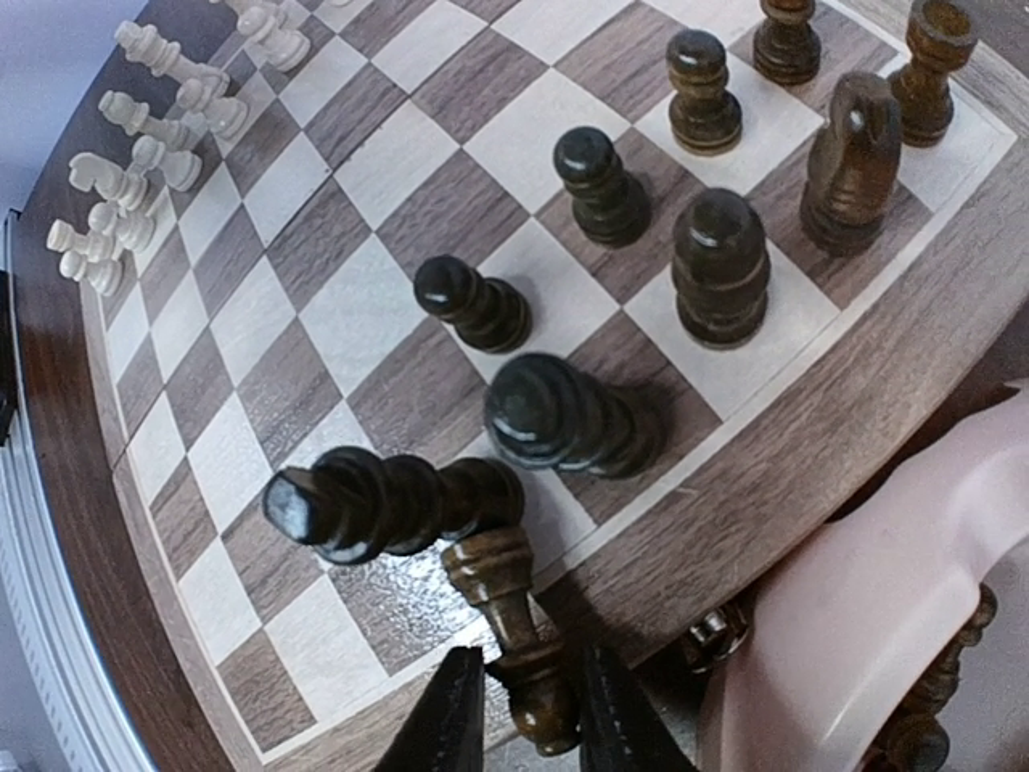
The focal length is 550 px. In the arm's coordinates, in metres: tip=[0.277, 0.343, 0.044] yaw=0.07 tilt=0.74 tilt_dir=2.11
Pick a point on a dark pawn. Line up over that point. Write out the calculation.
Dark pawn: at (487, 312)
Going straight down, the gripper lands at: (531, 674)
Gap right in the image ~ -0.003 m
Gap up in the image ~ 0.067 m
Image right, in the arm's axes = (cos(yaw), sin(yaw)) = (cos(0.07), sin(0.07)) = (0.998, 0.070)
Image up, in the arm's axes = (-sin(yaw), cos(yaw)) = (-0.070, 0.998)
Move = gap right * image right + gap up * image up = -0.003 * (0.998, 0.070) + 0.067 * (-0.070, 0.998) = (-0.008, 0.067) m
Target = tip + move = (0.277, 0.343) + (-0.008, 0.067) = (0.269, 0.410) m
Distance to move = sqrt((-0.008)**2 + 0.067**2) = 0.067 m
Lined up already (within 0.02 m)? 0.067 >= 0.02, so no
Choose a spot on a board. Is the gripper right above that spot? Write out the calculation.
Board: at (269, 338)
Going straight down, the gripper lands at: (531, 674)
Gap right in the image ~ -0.078 m
Gap up in the image ~ 0.077 m
Image right, in the arm's axes = (cos(yaw), sin(yaw)) = (cos(0.07), sin(0.07)) = (0.998, 0.070)
Image up, in the arm's axes = (-sin(yaw), cos(yaw)) = (-0.070, 0.998)
Move = gap right * image right + gap up * image up = -0.078 * (0.998, 0.070) + 0.077 * (-0.070, 0.998) = (-0.083, 0.071) m
Target = tip + move = (0.277, 0.343) + (-0.083, 0.071) = (0.194, 0.414) m
Distance to move = sqrt((-0.083)**2 + 0.071**2) = 0.109 m
Lined up (within 0.02 m)? 0.109 >= 0.02, so no
